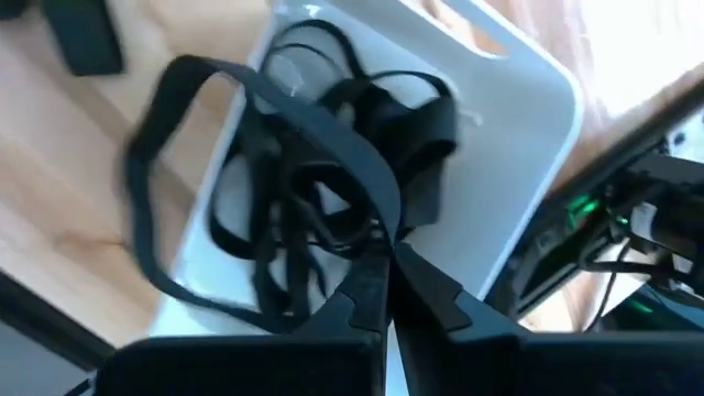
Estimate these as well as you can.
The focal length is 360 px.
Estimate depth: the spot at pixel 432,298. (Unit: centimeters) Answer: Close to 7.0 cm.
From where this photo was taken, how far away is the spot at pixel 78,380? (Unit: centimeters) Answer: The depth is 21.1 cm.
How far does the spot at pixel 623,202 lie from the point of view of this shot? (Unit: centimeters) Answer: Close to 27.0 cm.
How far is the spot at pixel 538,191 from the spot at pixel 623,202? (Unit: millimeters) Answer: Around 159 mm, point to point.
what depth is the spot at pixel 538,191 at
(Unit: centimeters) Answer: It's about 16.5 cm away.
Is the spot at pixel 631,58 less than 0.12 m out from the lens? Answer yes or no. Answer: no
